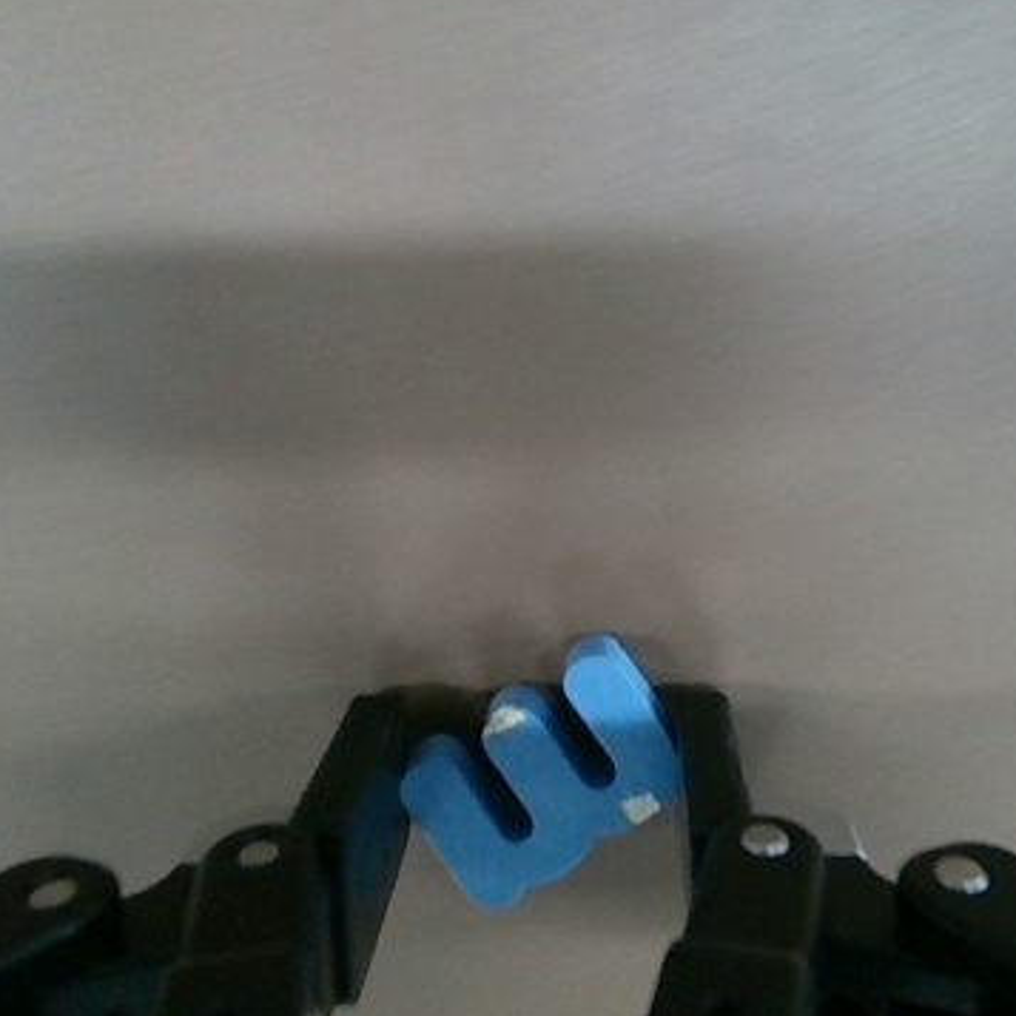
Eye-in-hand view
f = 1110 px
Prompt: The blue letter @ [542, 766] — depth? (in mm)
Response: 144 mm.

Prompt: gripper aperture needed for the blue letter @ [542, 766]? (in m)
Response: 0.024 m.

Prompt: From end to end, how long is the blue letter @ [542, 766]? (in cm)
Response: 3.6 cm.

